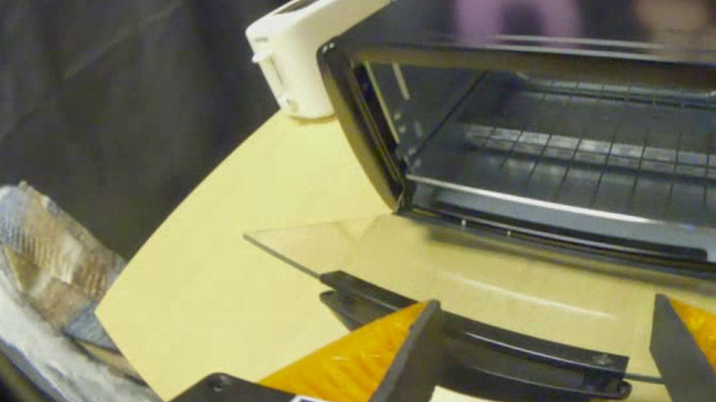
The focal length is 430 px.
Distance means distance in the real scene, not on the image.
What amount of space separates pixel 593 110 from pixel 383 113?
0.646ft

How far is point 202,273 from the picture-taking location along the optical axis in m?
0.479

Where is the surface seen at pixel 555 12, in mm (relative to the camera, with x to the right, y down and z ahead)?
(96, -114, 186)

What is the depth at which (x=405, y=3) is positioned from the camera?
0.273m

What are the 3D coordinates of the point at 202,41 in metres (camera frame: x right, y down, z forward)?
(-0.317, -0.299, 0.712)

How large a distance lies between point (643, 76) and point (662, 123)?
0.198m

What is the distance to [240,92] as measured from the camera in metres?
0.800

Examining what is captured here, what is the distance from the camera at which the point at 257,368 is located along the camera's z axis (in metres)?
0.358

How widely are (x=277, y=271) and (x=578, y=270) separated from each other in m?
0.280

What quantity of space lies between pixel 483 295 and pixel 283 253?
20.9cm

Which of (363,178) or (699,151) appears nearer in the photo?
(699,151)

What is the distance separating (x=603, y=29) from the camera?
158 mm

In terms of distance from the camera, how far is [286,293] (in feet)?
1.312

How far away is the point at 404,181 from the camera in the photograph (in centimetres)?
32.5

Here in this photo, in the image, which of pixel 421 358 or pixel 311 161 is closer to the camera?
pixel 421 358

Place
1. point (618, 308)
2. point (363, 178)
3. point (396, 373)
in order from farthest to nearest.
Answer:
point (363, 178), point (618, 308), point (396, 373)

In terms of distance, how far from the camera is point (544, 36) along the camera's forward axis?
17.0 centimetres
